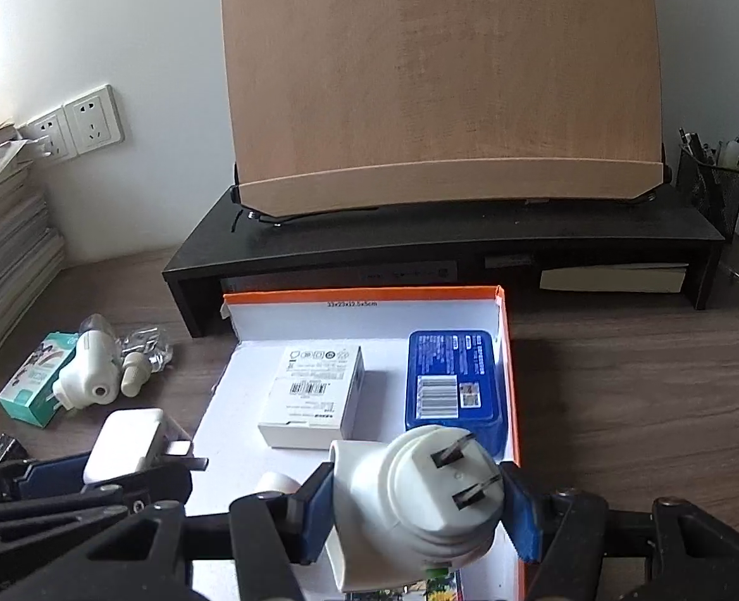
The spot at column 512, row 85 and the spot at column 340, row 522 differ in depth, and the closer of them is the spot at column 340, row 522.
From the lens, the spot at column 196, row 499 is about 28 cm away.
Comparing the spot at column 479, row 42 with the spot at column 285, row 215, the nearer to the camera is the spot at column 479, row 42.
